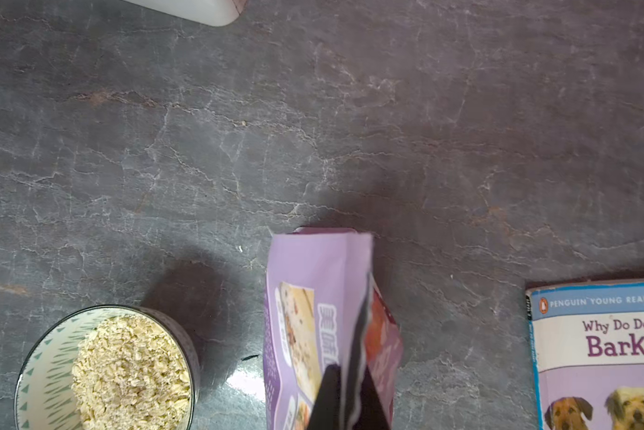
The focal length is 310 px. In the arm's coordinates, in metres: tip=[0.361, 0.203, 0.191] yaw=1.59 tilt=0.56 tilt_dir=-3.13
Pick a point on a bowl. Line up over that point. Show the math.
Bowl: pixel (42, 394)
Where the gripper would land: (343, 286)
Gap right in the picture ~ -0.206 m
Gap up in the picture ~ -0.063 m
Picture right, in the arm's axes = (cos(yaw), sin(yaw)) = (cos(1.59), sin(1.59)) = (-0.019, 1.000)
Picture up, in the arm's axes = (-sin(yaw), cos(yaw)) = (-1.000, -0.019)
Move = gap right * picture right + gap up * picture up = -0.206 * (-0.019, 1.000) + (-0.063) * (-1.000, -0.019) = (0.067, -0.205) m
New position = tip + move = (0.361, 0.203) + (0.067, -0.205) = (0.428, -0.002) m
Distance to move = sqrt(0.067**2 + (-0.205)**2) = 0.216 m
Lined up already (within 0.02 m)? 0.216 >= 0.02, so no
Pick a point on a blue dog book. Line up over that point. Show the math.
Blue dog book: pixel (632, 364)
Where the gripper would land: (343, 286)
Gap right in the picture ~ 0.243 m
Gap up in the picture ~ -0.056 m
Picture right, in the arm's axes = (cos(yaw), sin(yaw)) = (cos(1.59), sin(1.59)) = (-0.019, 1.000)
Picture up, in the arm's axes = (-sin(yaw), cos(yaw)) = (-1.000, -0.019)
Move = gap right * picture right + gap up * picture up = 0.243 * (-0.019, 1.000) + (-0.056) * (-1.000, -0.019) = (0.051, 0.244) m
New position = tip + move = (0.361, 0.203) + (0.051, 0.244) = (0.412, 0.447) m
Distance to move = sqrt(0.051**2 + 0.244**2) = 0.249 m
Lined up already (within 0.02 m)? 0.249 >= 0.02, so no
